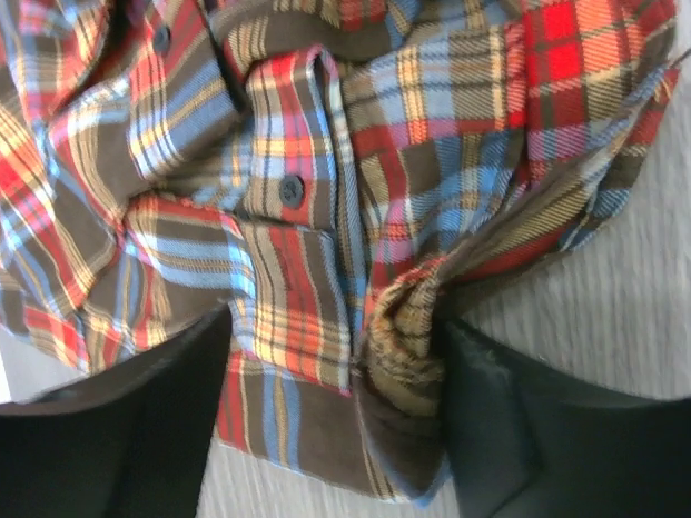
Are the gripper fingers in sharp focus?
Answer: No, the dark fingers at the bottom look blurry, while much of the cloth is clearer.
Is the dark button @ (292,192) more distant from the camera than 30 cm?
Answer: No
Give the depth of pixel (179,26) relative to the camera. (Unit: centimetres)
Answer: About 17.1 cm
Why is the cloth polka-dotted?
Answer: The cloth isn't polka-dotted; it has a plaid pattern.
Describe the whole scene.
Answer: A crumpled plaid garment in red, blue, brown and cream lies on a grey surface. Dark buttons show on the fabric, and two dark gripper fingers reach in from the bottom edge, with part of the cloth bunched near one of them.
How far into the scene is pixel (582,330), counting from the camera in centimetres?
Answer: About 12.1 cm
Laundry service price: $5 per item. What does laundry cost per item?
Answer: $5 per item
